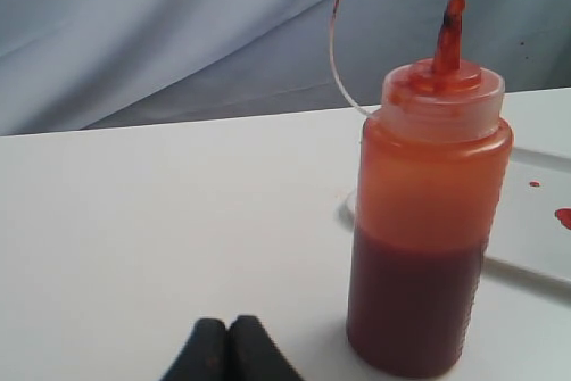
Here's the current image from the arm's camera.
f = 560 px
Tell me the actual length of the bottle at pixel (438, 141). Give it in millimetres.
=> 191
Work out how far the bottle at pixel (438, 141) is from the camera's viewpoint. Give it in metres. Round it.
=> 0.27
